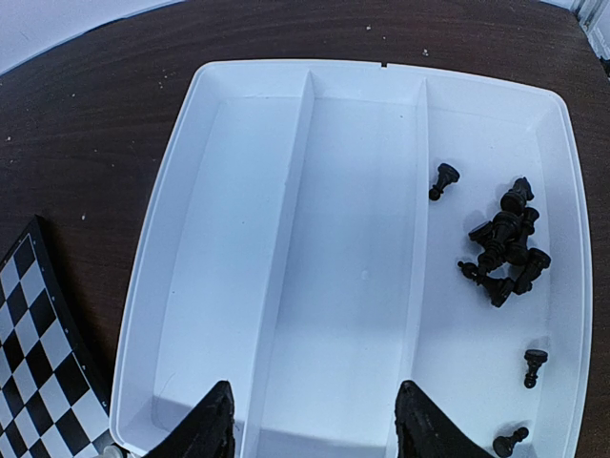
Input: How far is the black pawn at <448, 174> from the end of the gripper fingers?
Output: roughly 0.159 m
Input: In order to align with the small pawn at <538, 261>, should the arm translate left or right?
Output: Right, as far as I can tell.
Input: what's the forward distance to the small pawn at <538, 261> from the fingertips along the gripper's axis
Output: That'd be 0.081 m.
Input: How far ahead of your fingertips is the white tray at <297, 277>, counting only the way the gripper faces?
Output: 0.106 m.
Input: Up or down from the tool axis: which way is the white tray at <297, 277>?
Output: It's down in the gripper's frame.
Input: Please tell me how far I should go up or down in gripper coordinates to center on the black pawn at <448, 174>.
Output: Shift 0.040 m up.
